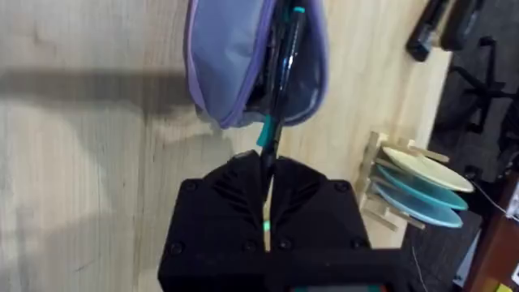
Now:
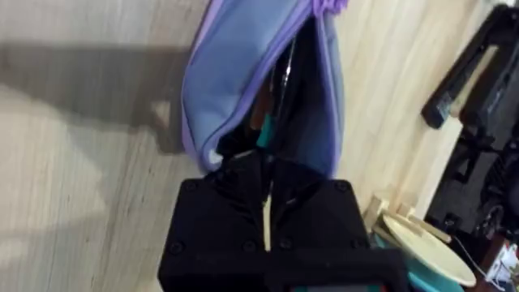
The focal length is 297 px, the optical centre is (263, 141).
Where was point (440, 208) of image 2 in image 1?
[458, 161]
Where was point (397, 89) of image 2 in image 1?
[378, 27]
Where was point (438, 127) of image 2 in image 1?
[424, 60]
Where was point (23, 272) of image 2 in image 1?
[80, 214]
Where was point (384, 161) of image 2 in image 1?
[377, 98]
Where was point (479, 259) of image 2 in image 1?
[497, 199]
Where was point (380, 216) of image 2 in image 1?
[380, 148]
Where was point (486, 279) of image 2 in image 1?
[507, 215]
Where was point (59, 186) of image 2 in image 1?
[96, 139]
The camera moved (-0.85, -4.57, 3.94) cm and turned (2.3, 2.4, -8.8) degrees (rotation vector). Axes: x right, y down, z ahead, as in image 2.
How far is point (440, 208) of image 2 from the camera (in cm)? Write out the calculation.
In image 1: (458, 161)
Lens distortion: small
Corrected for the turn = (458, 161) rotated by (-2.3, -2.4, 8.8) degrees = (436, 200)
Parallax in y = 200 - 208 = -8 px, too small to triangulate
Estimated depth: about 224.8 cm
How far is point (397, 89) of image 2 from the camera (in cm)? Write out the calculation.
In image 1: (378, 27)
Lens distortion: small
Corrected for the turn = (378, 27) rotated by (-2.3, -2.4, 8.8) degrees = (377, 59)
Parallax in y = 59 - 89 = -30 px
Pixels from centre = 59 - 141 = -82 px
Depth = (focal length * move down - pixels from centre * move ahead) / parallax = (297 * (-4.57) - (-82) * 3.94) / (-30) = (-1357.29 - (-323.08)) / (-30) = -1034.21 / (-30) = 34.5 cm
